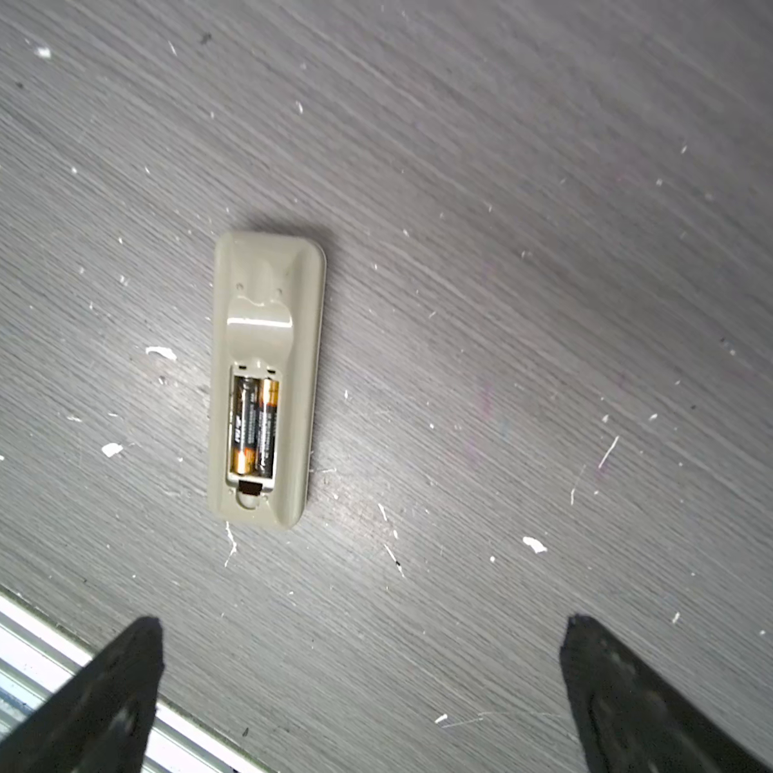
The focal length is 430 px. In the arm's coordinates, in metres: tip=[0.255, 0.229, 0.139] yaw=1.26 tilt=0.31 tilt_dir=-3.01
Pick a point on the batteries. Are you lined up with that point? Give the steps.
Batteries: at (254, 429)
Where the gripper would land: (397, 448)
Error right in the picture ~ -0.067 m
Error up in the picture ~ 0.012 m
Picture right, in the arm's axes = (cos(yaw), sin(yaw)) = (cos(1.26), sin(1.26)) = (0.306, 0.952)
Picture up, in the arm's axes = (-sin(yaw), cos(yaw)) = (-0.952, 0.306)
Move = error right * picture right + error up * picture up = -0.067 * (0.306, 0.952) + 0.012 * (-0.952, 0.306) = (-0.032, -0.060) m
Goal = tip + move = (0.255, 0.229) + (-0.032, -0.060) = (0.223, 0.169) m
Length of the move = sqrt((-0.032)**2 + (-0.060)**2) = 0.068 m
Lined up (within 0.02 m)? 0.068 >= 0.02, so no
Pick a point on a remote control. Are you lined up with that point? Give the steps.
Remote control: at (267, 301)
Where the gripper would land: (397, 448)
Error right in the picture ~ -0.056 m
Error up in the picture ~ 0.068 m
Picture right, in the arm's axes = (cos(yaw), sin(yaw)) = (cos(1.26), sin(1.26)) = (0.306, 0.952)
Picture up, in the arm's axes = (-sin(yaw), cos(yaw)) = (-0.952, 0.306)
Move = error right * picture right + error up * picture up = -0.056 * (0.306, 0.952) + 0.068 * (-0.952, 0.306) = (-0.082, -0.033) m
Goal = tip + move = (0.255, 0.229) + (-0.082, -0.033) = (0.173, 0.196) m
Length of the move = sqrt((-0.082)**2 + (-0.033)**2) = 0.088 m
Lined up (within 0.02 m)? 0.088 >= 0.02, so no
